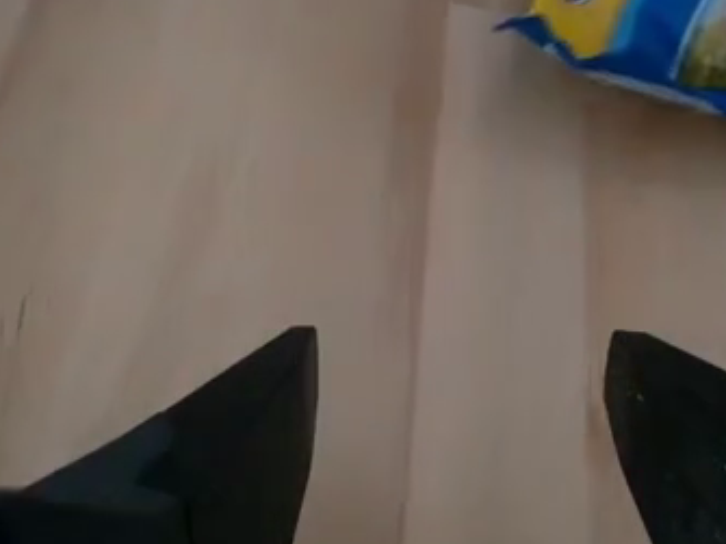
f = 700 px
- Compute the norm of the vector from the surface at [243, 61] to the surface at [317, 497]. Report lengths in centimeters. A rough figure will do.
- 14 centimeters
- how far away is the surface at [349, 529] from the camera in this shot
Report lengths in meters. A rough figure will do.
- 0.18 meters
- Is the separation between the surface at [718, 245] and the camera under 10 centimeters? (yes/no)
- no
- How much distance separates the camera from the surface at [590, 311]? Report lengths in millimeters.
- 207 millimeters
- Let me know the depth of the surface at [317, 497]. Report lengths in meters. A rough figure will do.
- 0.19 meters
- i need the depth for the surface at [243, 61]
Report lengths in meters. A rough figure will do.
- 0.23 meters
